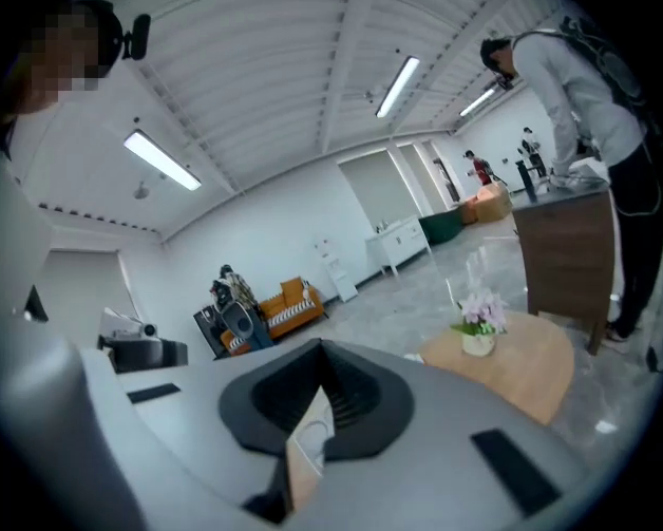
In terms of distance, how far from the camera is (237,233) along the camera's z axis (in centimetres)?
279.5

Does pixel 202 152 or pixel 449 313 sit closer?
pixel 449 313

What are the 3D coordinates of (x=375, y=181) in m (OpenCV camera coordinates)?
(1.046, -1.990, 3.434)

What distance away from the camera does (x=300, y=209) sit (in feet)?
9.962

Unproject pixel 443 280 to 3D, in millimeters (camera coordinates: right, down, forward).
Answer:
(1454, 194, 1824)

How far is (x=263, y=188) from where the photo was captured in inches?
113.00

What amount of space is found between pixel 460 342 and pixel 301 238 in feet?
9.565

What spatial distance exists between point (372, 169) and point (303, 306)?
3430 millimetres

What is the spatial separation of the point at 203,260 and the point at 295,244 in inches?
75.64

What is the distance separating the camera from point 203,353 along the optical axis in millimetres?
2573

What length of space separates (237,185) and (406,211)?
12.555ft

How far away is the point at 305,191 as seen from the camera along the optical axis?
3049mm

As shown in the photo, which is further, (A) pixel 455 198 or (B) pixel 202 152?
(A) pixel 455 198

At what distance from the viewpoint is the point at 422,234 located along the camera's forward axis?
3.028 metres

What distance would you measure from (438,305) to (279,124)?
10.562ft

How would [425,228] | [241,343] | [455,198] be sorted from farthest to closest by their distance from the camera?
[455,198] > [425,228] > [241,343]

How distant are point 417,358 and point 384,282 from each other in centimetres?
245.8

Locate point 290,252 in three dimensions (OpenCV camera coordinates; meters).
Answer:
(-0.789, -0.246, 3.017)

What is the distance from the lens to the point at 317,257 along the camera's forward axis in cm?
312.3

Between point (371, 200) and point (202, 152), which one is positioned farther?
point (371, 200)

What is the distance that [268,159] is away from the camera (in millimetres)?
2585

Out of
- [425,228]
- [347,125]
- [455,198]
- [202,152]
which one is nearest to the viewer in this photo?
[202,152]

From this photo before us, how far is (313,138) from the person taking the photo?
258.7cm
